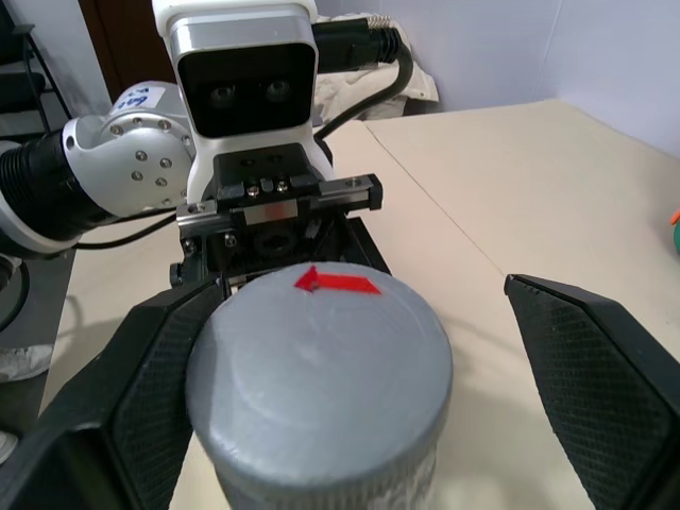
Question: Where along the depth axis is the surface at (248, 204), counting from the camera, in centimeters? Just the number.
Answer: 14.3

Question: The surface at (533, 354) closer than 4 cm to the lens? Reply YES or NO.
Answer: NO

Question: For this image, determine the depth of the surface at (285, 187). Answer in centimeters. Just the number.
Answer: 14.7

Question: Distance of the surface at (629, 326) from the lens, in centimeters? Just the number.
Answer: 6.9

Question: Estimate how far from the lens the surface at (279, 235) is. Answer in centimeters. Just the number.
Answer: 15.9

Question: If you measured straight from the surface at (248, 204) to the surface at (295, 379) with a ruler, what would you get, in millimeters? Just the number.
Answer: 83

